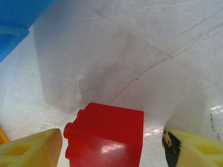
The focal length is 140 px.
For this image, is the single red lego at x=104, y=121 less than 5 centimetres away from the camera? Yes or no? No
Does pixel x=141, y=8 fall at a range of less than 2.9 centimetres from the camera? Yes or no? No
How far from the camera would you say pixel x=161, y=24 is? Approximately 7.2 centimetres
Taking depth into account, what's the distance between pixel x=191, y=81 and the single red lego at x=104, y=121? Approximately 5.5 centimetres
What's the z-distance of pixel x=141, y=130 from the camera? Approximately 7.2 centimetres
